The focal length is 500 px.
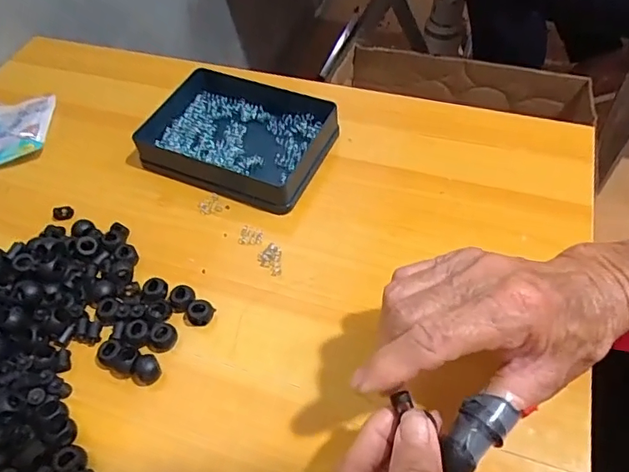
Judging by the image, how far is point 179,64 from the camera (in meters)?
0.525

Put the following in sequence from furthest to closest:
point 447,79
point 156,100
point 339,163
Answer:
point 447,79, point 156,100, point 339,163

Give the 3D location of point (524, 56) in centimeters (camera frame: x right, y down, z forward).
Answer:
(41.0, -35.1, 98.1)

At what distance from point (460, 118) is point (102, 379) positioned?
0.360 m

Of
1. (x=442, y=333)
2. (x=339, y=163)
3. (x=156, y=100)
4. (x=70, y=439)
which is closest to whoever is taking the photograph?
(x=442, y=333)

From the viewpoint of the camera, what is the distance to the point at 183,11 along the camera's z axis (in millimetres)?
809

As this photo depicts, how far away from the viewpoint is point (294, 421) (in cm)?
30.5

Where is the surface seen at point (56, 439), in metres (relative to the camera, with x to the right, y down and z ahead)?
(-0.151, 0.119, 0.294)

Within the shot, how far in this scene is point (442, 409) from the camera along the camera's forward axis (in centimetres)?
25.5

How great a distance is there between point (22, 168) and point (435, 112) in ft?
1.234

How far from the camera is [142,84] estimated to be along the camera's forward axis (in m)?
0.515

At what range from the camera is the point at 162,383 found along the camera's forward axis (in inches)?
12.86

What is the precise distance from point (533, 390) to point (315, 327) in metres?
0.147

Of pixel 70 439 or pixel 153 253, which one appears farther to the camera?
pixel 153 253

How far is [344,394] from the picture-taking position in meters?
0.312

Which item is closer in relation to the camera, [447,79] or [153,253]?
[153,253]

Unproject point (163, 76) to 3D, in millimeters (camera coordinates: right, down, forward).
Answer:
(-156, -165, 519)

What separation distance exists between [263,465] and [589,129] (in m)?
0.384

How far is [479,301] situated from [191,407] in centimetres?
19.2

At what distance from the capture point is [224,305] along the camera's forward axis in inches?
14.02

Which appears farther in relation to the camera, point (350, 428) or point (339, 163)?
point (339, 163)

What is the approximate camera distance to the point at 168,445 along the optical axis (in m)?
0.303

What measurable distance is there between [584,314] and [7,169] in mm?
460
